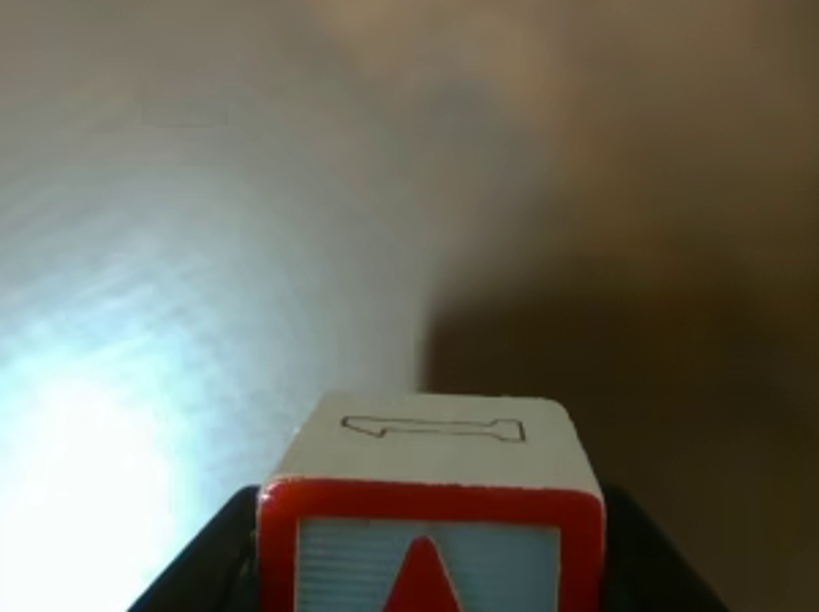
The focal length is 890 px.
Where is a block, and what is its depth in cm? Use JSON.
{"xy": [428, 507], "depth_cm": 7.4}
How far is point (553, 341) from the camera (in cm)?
12.6
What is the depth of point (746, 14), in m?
0.12
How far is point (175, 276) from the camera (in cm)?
12.9
